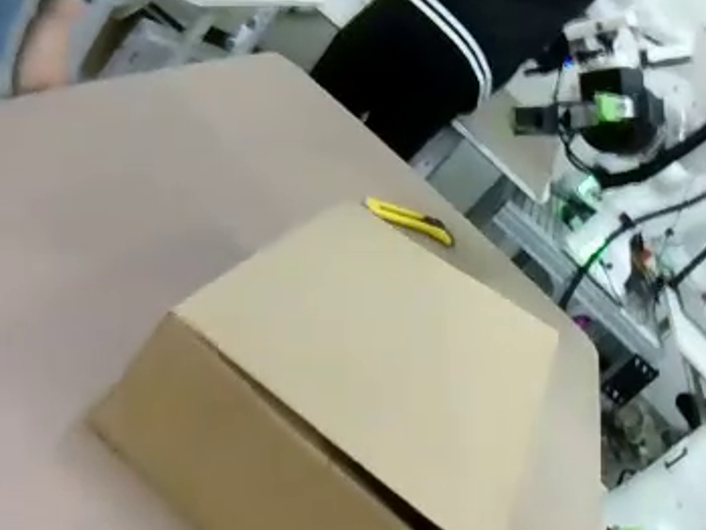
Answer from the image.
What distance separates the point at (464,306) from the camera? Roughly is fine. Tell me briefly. It's roughly 495 mm from the lens.
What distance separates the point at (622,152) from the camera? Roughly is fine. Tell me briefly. It's roughly 708 mm from the lens.
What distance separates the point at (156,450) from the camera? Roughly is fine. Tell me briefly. It's roughly 329 mm from the lens.
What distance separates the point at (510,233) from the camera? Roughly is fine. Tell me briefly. It's roughly 1801 mm from the lens.
